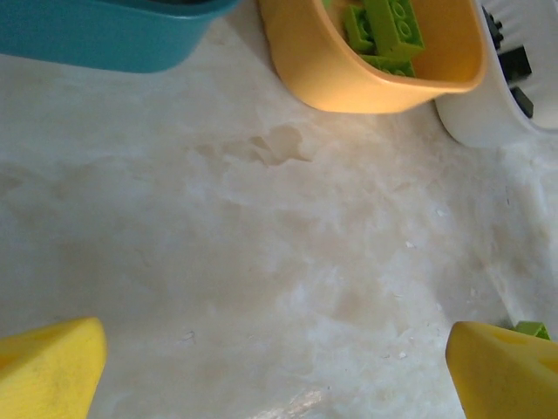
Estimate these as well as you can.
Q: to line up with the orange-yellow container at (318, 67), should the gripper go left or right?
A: right
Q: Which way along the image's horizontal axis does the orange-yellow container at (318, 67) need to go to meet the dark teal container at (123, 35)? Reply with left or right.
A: left
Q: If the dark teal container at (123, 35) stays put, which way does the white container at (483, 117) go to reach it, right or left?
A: left
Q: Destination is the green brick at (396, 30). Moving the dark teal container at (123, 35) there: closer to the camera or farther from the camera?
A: farther
